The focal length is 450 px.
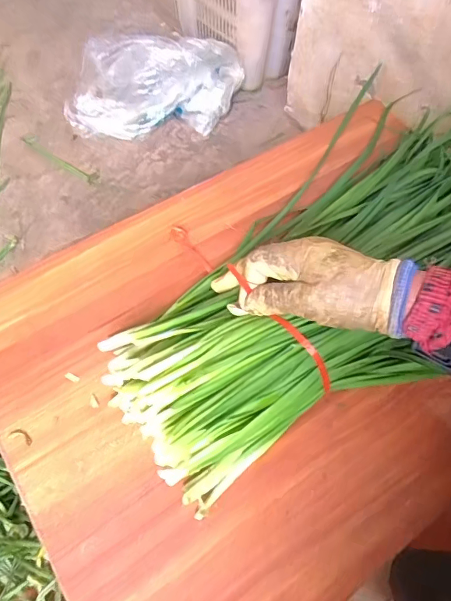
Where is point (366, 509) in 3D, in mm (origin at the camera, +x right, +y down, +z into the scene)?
(112, 165, 357)

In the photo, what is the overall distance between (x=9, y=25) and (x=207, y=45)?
0.615 metres

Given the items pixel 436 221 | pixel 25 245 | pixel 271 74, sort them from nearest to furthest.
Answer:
pixel 436 221 < pixel 25 245 < pixel 271 74

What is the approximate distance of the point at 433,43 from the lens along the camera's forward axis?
642mm

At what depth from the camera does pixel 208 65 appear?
0.883 m

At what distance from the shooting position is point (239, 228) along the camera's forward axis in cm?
47.8

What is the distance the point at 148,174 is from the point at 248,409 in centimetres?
72.3

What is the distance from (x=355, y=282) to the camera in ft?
1.023

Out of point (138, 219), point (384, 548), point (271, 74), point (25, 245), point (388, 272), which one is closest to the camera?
point (388, 272)

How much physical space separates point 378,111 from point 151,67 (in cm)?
48.7

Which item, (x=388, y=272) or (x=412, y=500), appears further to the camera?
(x=412, y=500)

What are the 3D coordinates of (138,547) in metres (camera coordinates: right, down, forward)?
(-0.065, 0.185, 0.340)

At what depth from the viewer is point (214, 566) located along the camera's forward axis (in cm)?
33.7

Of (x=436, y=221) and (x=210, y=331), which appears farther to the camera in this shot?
(x=436, y=221)

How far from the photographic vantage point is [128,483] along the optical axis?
1.173 feet

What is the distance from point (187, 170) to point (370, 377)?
2.254ft

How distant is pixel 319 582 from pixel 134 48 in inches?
35.60

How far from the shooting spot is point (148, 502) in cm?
35.2

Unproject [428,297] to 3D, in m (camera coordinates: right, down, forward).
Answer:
(0.133, -0.002, 0.298)

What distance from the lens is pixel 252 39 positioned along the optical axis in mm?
939

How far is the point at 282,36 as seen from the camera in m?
0.960

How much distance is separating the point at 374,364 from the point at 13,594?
0.522m

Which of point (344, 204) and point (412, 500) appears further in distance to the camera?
point (344, 204)
